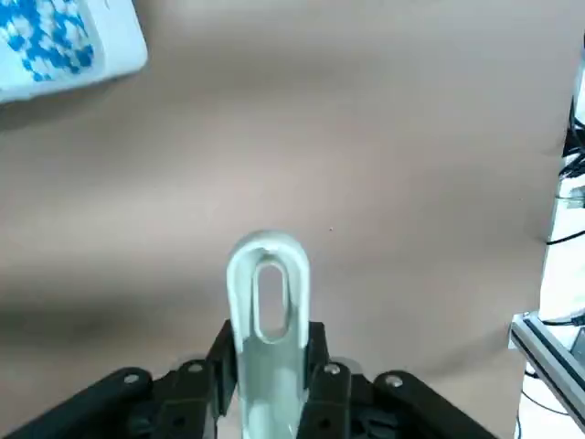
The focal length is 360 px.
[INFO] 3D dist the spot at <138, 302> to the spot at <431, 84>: 48 centimeters
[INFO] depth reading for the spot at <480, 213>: 47 centimeters
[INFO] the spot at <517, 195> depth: 46 centimeters
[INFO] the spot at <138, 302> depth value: 51 centimeters
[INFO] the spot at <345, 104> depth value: 40 centimeters
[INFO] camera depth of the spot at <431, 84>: 39 centimeters
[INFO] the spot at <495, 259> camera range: 50 centimeters
